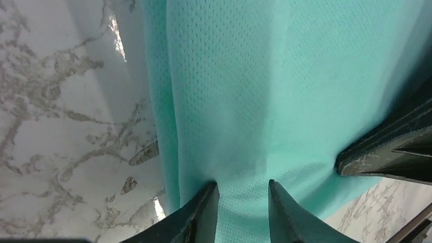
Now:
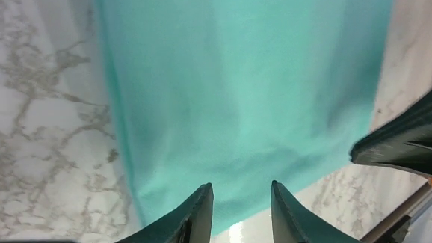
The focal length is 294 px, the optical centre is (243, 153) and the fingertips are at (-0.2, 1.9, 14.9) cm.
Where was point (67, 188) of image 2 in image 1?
[71, 227]
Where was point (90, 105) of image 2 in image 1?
[102, 125]
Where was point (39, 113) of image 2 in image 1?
[32, 138]
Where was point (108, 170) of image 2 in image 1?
[123, 203]
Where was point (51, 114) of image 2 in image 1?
[49, 139]
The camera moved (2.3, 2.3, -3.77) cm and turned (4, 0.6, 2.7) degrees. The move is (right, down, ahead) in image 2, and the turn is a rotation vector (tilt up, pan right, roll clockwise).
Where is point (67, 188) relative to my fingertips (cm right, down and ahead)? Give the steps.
Match in image 1: (71, 227)
Lens distortion: small
Without the rotation = (71, 227) rotated by (-4, -0.6, -2.7) degrees = (67, 258)
Shift in y = 258 − 188 = 70 px
Pixels from centre = 258 − 153 = 105 px
Depth = (focal length × move down − pixels from centre × move ahead) ÷ shift = (294 × 2.3 − 105 × (-3.77)) ÷ 70 = (676.2 − (-395.85)) ÷ 70 = 1072.05 ÷ 70 = 15.3 cm
Right of the camera = (x − centre x) × depth ÷ focal length = (67 − 243) × 15.3 ÷ 294 = -9.2 cm
Down from the camera = (y − centre y) × depth ÷ focal length = (188 − 153) × 15.3 ÷ 294 = 1.8 cm
From the fingertips = (right, down, depth) − fingertips = (-9.2, 1.8, 15.3) − (-0.2, 1.9, 14.9) = (-9.0, -0.1, 0.4) cm
Between the fingers? no
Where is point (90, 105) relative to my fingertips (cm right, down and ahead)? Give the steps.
Match in image 1: (102, 125)
Lens distortion: small
Without the rotation = (102, 125) rotated by (-4, -0.6, -2.7) degrees = (98, 152)
Shift in y = 152 − 105 = 47 px
Pixels from centre = 152 − 153 = -1 px
Depth = (focal length × move down − pixels from centre × move ahead) ÷ shift = (294 × 2.3 − (-1) × (-3.77)) ÷ 47 = (676.2 − 3.77) ÷ 47 = 672.43 ÷ 47 = 14.3 cm
Right of the camera = (x − centre x) × depth ÷ focal length = (90 − 243) × 14.3 ÷ 294 = -7.4 cm
Down from the camera = (y − centre y) × depth ÷ focal length = (105 − 153) × 14.3 ÷ 294 = -2.3 cm
From the fingertips = (right, down, depth) − fingertips = (-7.4, -2.3, 14.3) − (-0.2, 1.9, 14.9) = (-7.2, -4.2, -0.6) cm
Between the fingers? no
